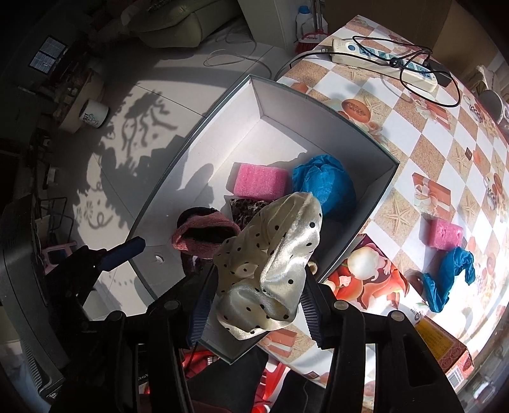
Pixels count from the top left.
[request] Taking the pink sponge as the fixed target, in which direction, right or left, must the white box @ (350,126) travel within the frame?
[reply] left
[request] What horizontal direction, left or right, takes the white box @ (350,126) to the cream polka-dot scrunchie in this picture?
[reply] left
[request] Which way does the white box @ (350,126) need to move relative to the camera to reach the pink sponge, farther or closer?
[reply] farther
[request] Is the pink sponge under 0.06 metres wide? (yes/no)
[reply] yes
